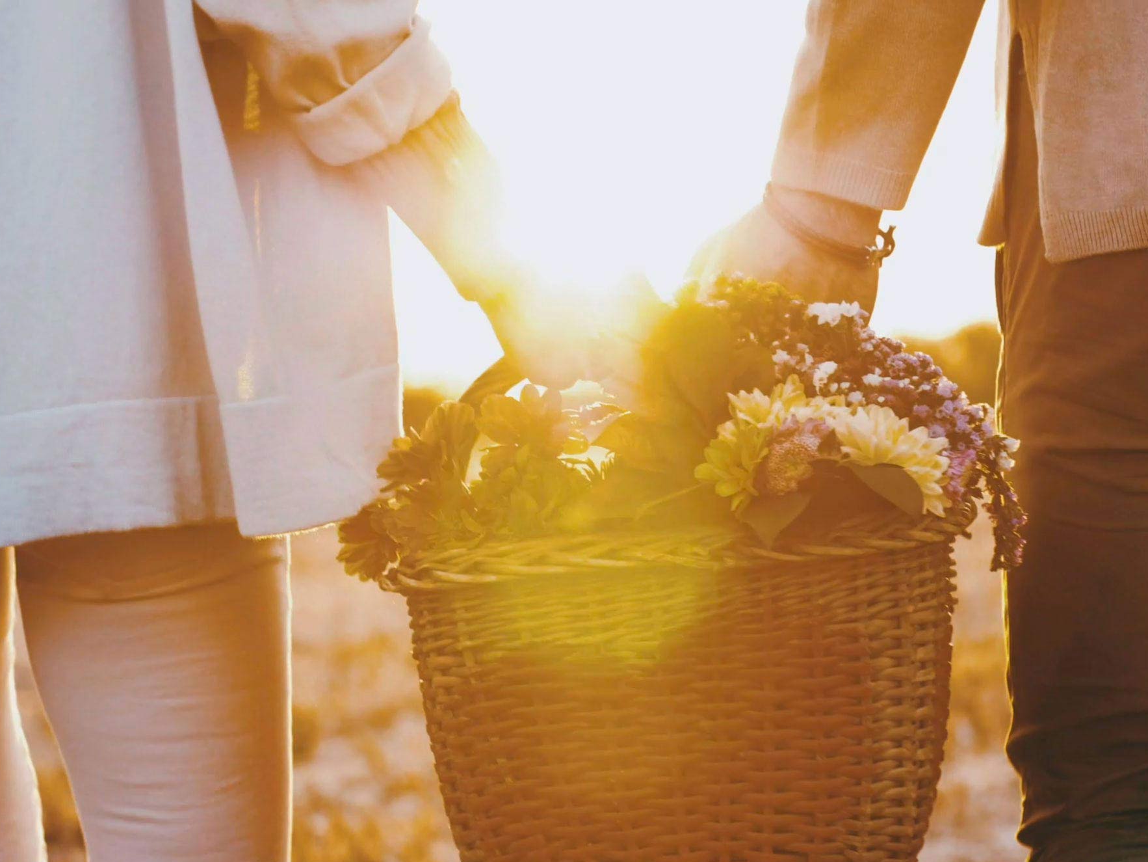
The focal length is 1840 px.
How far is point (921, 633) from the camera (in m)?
0.957
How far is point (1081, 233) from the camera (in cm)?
102.7
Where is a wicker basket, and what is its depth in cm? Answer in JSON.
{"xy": [690, 699], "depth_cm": 94.0}
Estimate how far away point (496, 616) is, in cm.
93.3
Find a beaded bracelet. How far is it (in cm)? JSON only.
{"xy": [827, 241], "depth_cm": 117.9}
